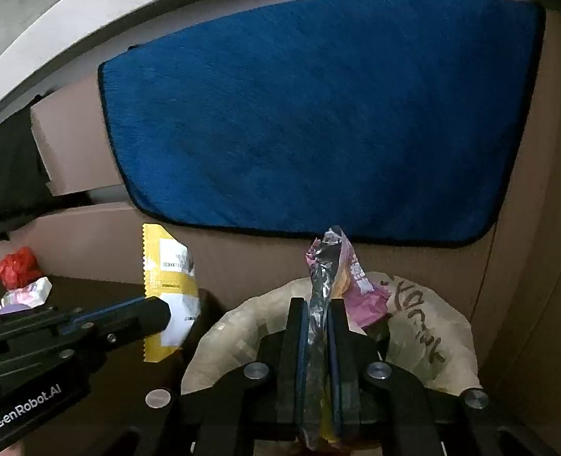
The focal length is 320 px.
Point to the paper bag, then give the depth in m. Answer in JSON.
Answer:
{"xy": [427, 330], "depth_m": 0.234}

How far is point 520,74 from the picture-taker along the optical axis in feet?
0.536

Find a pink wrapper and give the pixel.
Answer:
(350,278)

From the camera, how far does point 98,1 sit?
0.182 m

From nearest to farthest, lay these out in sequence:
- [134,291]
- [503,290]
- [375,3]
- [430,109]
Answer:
[375,3] → [430,109] → [503,290] → [134,291]

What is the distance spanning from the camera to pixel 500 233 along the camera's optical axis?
25.0 cm

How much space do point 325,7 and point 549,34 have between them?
17.5cm

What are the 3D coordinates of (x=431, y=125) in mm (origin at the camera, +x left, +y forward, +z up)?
(-109, 206, 76)

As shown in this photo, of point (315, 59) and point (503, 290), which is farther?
point (503, 290)

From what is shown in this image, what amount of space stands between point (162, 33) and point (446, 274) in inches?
13.89

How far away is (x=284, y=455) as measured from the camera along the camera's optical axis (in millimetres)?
194

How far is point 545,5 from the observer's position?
0.425 ft

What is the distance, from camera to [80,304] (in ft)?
1.272

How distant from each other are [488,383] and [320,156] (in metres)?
0.382

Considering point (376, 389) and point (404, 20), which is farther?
point (404, 20)

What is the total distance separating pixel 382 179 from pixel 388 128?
4.3 cm

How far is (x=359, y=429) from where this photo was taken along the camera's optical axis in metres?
0.061

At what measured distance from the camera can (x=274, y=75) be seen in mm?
215

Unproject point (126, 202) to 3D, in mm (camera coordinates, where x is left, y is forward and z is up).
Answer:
(183, 344, 29)
